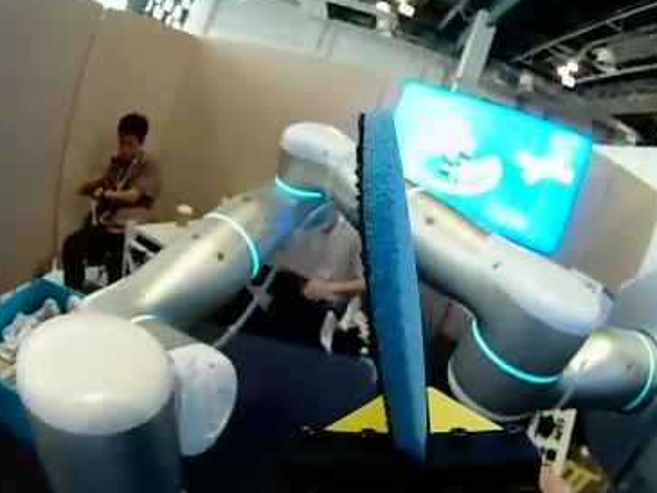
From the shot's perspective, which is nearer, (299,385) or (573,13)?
(299,385)

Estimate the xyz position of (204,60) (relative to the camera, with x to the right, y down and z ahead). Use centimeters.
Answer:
(-95.8, -130.3, 241.7)

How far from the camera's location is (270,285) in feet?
5.85

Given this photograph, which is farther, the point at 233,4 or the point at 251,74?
the point at 233,4

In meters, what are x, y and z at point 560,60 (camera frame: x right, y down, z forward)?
(4.136, -3.568, 5.513)

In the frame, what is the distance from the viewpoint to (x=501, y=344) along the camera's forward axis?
35.0 centimetres

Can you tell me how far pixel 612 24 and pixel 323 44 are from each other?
5175mm

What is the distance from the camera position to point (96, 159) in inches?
85.66

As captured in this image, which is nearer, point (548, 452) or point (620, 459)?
point (620, 459)

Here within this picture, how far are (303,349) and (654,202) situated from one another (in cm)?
276.3

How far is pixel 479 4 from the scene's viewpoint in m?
5.05

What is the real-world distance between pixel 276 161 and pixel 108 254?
1.23 m

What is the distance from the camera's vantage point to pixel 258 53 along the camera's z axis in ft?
7.61

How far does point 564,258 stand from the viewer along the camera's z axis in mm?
2088

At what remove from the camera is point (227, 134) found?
243.6cm

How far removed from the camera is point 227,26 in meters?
6.49

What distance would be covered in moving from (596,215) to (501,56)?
562.9cm
